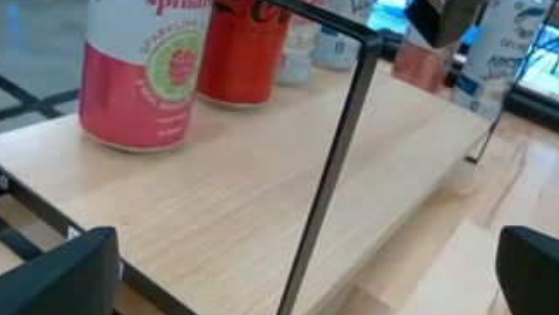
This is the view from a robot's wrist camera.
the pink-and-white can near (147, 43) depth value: 29 centimeters
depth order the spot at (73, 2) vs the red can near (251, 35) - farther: The spot at (73, 2)
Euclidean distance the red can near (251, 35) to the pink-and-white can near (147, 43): 11 centimeters
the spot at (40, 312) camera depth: 7 centimeters
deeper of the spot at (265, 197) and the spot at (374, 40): The spot at (265, 197)
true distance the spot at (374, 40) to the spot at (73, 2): 323 centimeters
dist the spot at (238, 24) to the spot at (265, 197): 12 centimeters
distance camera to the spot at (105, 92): 30 centimeters
